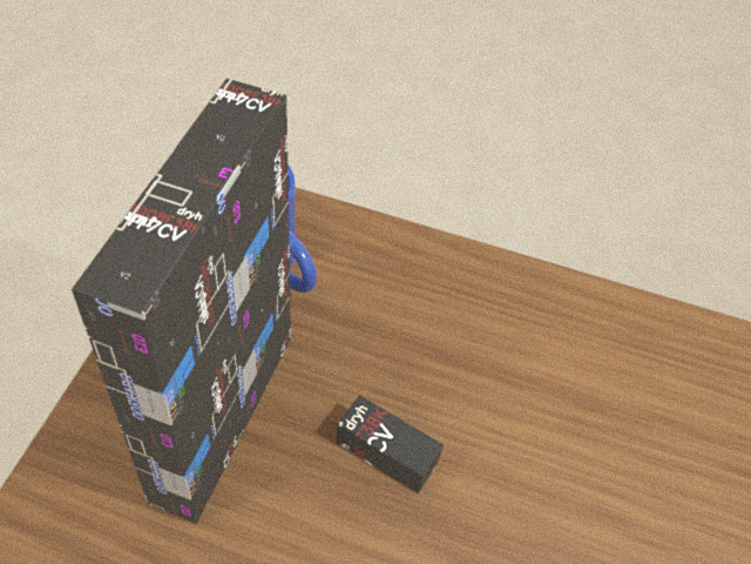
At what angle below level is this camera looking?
52 degrees
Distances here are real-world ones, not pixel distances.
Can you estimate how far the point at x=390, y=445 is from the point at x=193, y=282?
7.7in
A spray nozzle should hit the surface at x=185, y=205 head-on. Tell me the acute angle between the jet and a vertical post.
0 degrees
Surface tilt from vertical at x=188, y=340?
0 degrees
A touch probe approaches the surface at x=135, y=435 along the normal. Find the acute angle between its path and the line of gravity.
90 degrees
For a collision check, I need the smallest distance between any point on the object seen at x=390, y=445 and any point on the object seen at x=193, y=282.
2.3in
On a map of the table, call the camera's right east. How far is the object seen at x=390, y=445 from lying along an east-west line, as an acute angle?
32 degrees
